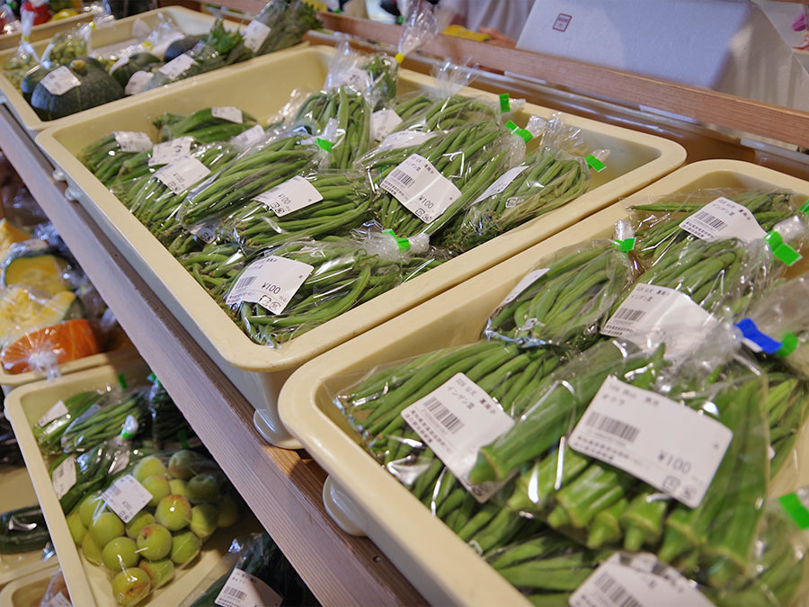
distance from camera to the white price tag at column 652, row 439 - 0.379 m
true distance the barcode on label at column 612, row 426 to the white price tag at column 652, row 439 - 0.018 m
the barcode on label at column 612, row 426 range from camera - 0.388 m
